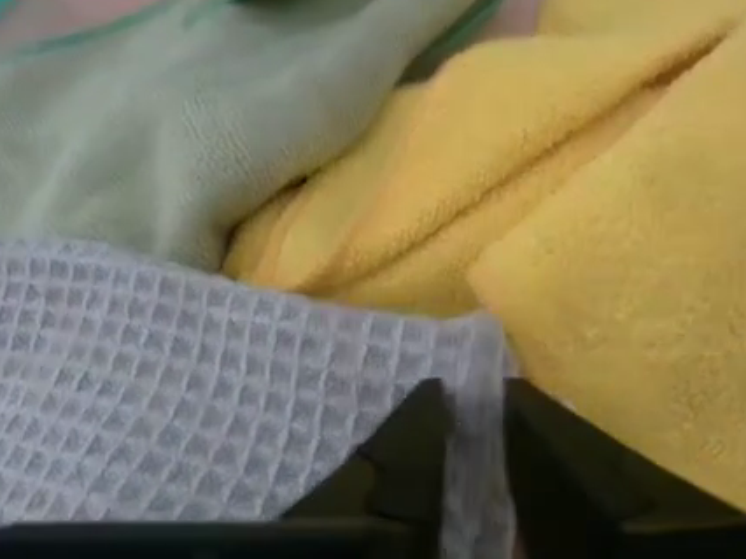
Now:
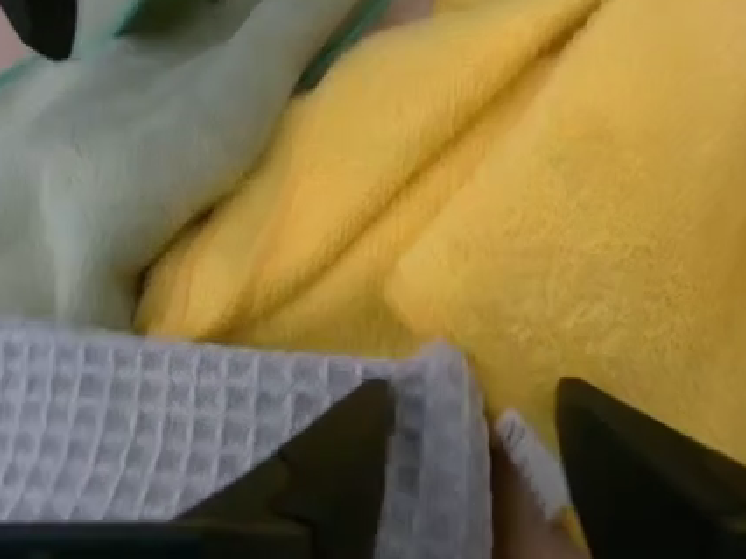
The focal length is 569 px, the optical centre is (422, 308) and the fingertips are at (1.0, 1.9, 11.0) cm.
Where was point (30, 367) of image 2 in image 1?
[113, 293]
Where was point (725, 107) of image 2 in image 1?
out of view
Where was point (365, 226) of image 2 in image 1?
[455, 215]
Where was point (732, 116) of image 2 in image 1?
out of view
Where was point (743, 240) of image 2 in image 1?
out of view
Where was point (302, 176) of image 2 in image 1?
[404, 159]
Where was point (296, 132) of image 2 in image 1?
[403, 119]
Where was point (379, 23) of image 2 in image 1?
[489, 28]
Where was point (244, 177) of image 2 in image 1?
[337, 156]
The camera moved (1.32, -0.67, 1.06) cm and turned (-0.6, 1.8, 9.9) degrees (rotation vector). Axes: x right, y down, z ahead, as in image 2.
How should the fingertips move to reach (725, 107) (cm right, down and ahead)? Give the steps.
Same point in image 1: out of view, so can't triangulate
Depth by eye: about 11.1 cm
Right of the camera = (x - centre x) * depth / focal length = (725 - 422) * 11.1 / 569 = 5.9 cm
Down from the camera = (y - centre y) * depth / focal length = (107 - 308) * 11.1 / 569 = -3.9 cm
From the fingertips = (right, down, depth) - fingertips = (5.9, -3.9, 11.1) - (1.0, 1.9, 11.0) = (4.9, -5.8, 0.1) cm
If I closed now, would that point be between the fingertips? no
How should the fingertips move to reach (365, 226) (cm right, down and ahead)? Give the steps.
Same point in image 1: (455, 215)
Lens distortion: small
Corrected for the turn = (455, 215) rotated by (0.6, -1.8, -9.9) degrees = (420, 206)
Shift in x = 420 - 365 = 55 px
Pixels from centre = 420 - 422 = -2 px
Depth = (focal length * move right - pixels from centre * move ahead) / shift = (569 * 1.32 - (-2) * 1.06) / 55 = (751.08 - (-2.12)) / 55 = 753.2 / 55 = 13.7 cm
Right of the camera = (x - centre x) * depth / focal length = (365 - 422) * 13.7 / 569 = -1.4 cm
Down from the camera = (y - centre y) * depth / focal length = (226 - 308) * 13.7 / 569 = -2.0 cm
From the fingertips = (right, down, depth) - fingertips = (-1.4, -2.0, 13.7) - (1.0, 1.9, 11.0) = (-2.4, -3.9, 2.7) cm
If I closed now, would that point be between the fingertips? no
